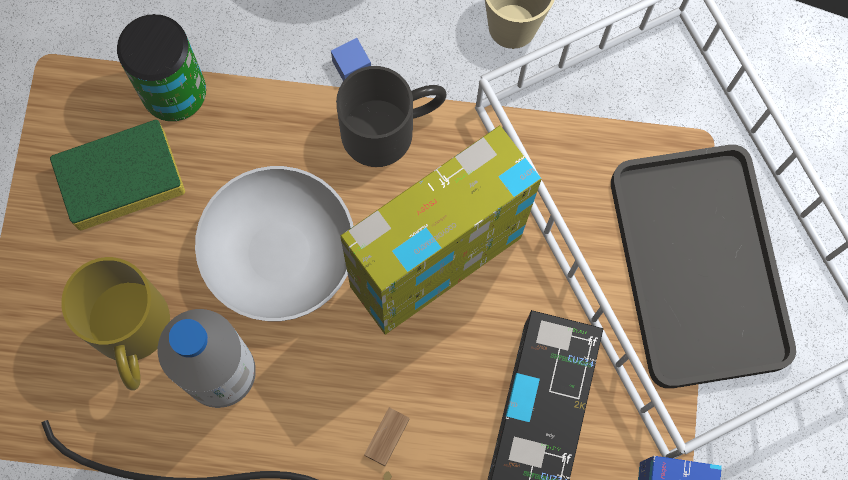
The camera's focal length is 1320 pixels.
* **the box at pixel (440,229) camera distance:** 3.6ft.
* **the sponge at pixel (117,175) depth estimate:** 4.2ft.
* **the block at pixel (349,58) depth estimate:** 4.3ft.
